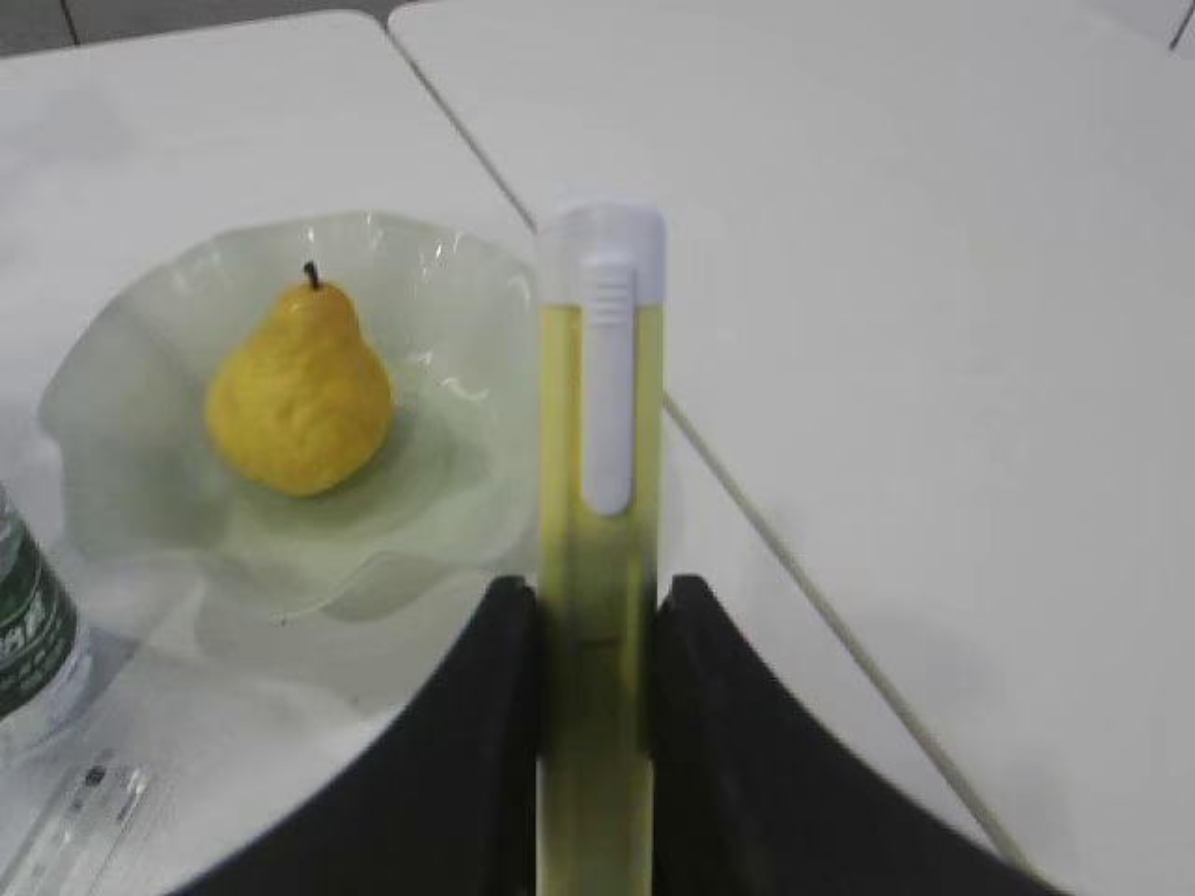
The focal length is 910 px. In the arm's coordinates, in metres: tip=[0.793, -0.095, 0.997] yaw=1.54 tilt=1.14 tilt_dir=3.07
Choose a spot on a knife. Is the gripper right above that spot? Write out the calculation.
Knife: at (598, 467)
Where the gripper would land: (592, 604)
Offset right in the image ≈ -0.002 m
Offset up in the image ≈ 0.003 m
Image right, in the arm's axes = (cos(yaw), sin(yaw)) = (cos(1.54), sin(1.54)) = (0.031, 1.000)
Image up, in the arm's axes = (-sin(yaw), cos(yaw)) = (-1.000, 0.031)
Move = offset right × image right + offset up × image up = -0.002 × (0.031, 1.000) + 0.003 × (-1.000, 0.031) = (-0.003, -0.002) m
Target = tip + move = (0.793, -0.095) + (-0.003, -0.002) = (0.790, -0.097) m
Distance to move = √((-0.003)² + (-0.002)²) = 0.004 m
Lined up (within 0.02 m)? 0.004 < 0.02, so yes
